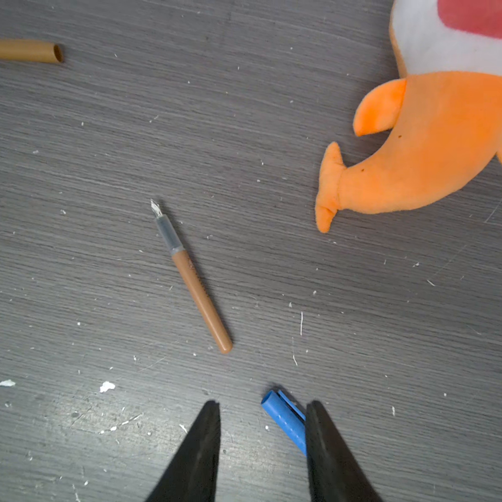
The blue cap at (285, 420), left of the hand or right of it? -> right
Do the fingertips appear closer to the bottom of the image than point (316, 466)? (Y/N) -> N
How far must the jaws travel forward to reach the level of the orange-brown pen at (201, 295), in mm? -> 116 millimetres
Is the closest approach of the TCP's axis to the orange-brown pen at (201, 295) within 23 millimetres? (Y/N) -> N
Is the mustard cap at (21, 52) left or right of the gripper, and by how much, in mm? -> left 193 millimetres
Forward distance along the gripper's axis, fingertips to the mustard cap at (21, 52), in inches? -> 8.4 inches
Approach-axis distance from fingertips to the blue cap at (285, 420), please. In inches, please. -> 2.7 inches
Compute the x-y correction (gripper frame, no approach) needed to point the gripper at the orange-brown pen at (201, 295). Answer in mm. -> left 46 millimetres; down 34 millimetres
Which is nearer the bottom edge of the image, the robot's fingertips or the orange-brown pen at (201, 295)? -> the robot's fingertips
